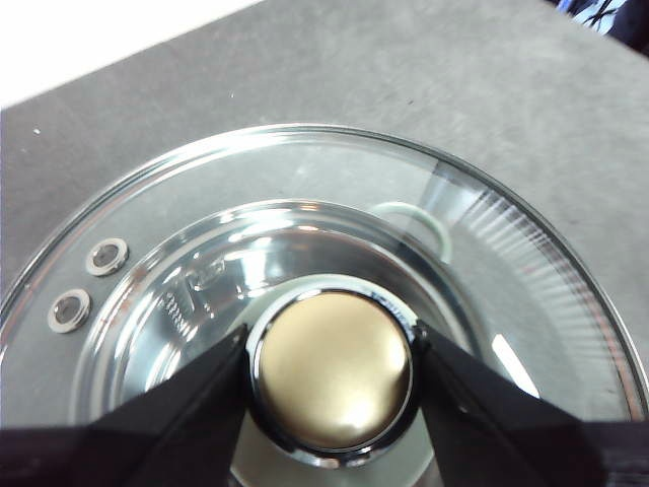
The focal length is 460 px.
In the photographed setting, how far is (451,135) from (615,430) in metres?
0.524

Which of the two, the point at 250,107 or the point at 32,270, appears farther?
the point at 250,107

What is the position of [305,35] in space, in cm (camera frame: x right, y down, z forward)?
(-3.7, -29.3, 64.8)

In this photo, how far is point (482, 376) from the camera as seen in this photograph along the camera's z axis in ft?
0.367

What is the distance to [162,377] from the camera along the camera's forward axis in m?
0.113

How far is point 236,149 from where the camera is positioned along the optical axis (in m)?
0.236

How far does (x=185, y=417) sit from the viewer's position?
97 millimetres

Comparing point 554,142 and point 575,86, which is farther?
point 575,86

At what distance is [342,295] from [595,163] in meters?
0.547

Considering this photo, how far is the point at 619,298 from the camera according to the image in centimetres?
46.7

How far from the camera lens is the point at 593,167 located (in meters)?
0.561

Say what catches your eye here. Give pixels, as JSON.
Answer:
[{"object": "glass", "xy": [527, 264]}]

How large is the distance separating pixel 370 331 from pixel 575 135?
22.48 inches

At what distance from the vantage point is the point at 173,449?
9.2 cm

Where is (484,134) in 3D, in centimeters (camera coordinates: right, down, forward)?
(18.9, -13.6, 57.4)

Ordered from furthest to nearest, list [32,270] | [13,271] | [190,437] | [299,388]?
[13,271], [32,270], [299,388], [190,437]

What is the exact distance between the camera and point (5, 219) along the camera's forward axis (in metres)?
0.445

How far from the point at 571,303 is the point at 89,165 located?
0.473m
